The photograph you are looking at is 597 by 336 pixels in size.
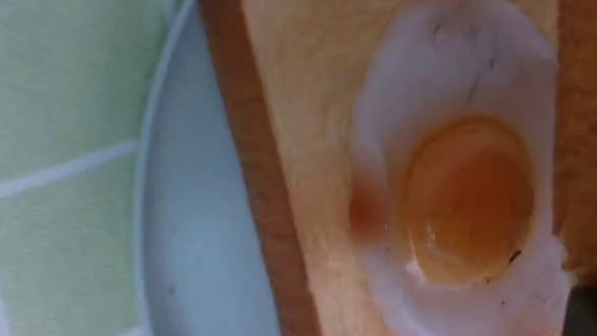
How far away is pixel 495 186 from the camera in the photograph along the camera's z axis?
8.52 inches

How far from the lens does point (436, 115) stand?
0.209 metres

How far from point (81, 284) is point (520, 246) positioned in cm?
10.3

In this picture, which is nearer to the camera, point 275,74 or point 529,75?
point 275,74

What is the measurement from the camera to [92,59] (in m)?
0.187

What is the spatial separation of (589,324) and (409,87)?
0.105 meters

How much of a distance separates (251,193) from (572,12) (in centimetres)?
9.3

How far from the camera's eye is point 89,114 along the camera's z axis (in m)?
0.188

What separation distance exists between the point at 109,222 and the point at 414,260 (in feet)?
0.221

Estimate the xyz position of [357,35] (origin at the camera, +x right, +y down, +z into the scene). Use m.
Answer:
(0.013, -0.028, 0.198)

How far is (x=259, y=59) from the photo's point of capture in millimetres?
187

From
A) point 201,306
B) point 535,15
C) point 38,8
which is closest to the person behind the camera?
point 38,8

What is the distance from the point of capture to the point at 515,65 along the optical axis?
0.219m

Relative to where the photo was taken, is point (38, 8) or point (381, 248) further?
point (381, 248)

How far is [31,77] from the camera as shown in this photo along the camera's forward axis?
181mm

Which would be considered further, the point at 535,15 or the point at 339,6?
the point at 535,15

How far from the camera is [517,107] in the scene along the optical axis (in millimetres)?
221

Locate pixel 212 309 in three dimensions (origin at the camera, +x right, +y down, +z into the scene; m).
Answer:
(-0.019, 0.031, 0.203)

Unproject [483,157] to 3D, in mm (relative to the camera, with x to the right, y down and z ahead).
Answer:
(43, -2, 215)

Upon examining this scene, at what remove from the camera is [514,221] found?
0.724ft

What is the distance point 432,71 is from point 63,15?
8.1 centimetres

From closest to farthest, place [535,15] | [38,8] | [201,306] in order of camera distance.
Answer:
1. [38,8]
2. [201,306]
3. [535,15]

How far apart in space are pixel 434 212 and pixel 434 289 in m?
0.018
